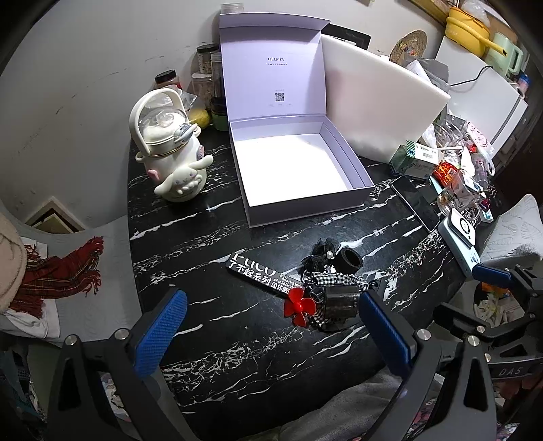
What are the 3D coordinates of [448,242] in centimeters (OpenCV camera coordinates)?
(40.0, 2.9, 34.3)

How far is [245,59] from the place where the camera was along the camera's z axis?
317 millimetres

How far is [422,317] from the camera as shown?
27.9 centimetres

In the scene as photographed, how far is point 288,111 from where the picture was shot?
402mm

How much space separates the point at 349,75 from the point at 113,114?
62.1cm

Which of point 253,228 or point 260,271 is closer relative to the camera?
point 260,271

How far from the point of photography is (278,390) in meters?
0.23

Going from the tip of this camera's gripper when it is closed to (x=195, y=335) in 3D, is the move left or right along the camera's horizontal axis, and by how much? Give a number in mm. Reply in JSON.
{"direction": "left", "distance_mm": 107}

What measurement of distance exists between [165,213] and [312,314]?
0.978ft

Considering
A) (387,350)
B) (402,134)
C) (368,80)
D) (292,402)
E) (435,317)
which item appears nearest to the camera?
(387,350)

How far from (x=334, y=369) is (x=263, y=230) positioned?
248 millimetres

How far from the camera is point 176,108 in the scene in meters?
0.26

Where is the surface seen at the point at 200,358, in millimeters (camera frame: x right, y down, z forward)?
(-99, 182, 242)

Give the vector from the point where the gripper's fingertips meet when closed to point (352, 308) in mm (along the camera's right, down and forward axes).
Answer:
(104, 66, 109)

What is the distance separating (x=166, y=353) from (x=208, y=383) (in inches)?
2.98

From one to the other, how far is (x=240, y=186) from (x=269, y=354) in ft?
0.92

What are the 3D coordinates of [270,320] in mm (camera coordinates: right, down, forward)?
(-1, 129, 276)

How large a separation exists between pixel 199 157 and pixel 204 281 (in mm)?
188

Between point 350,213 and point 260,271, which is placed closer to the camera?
point 260,271

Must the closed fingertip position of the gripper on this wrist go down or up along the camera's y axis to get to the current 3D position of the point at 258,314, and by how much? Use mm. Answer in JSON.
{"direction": "down", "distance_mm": 86}

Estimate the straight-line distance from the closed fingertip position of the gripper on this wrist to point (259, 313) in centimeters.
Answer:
17.3

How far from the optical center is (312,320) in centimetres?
26.7

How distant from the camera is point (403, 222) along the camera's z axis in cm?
36.9

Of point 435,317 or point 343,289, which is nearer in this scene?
point 435,317

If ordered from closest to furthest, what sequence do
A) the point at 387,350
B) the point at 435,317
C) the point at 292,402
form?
the point at 387,350 < the point at 435,317 < the point at 292,402

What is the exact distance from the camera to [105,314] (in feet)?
1.57

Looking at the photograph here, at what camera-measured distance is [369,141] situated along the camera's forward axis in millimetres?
411
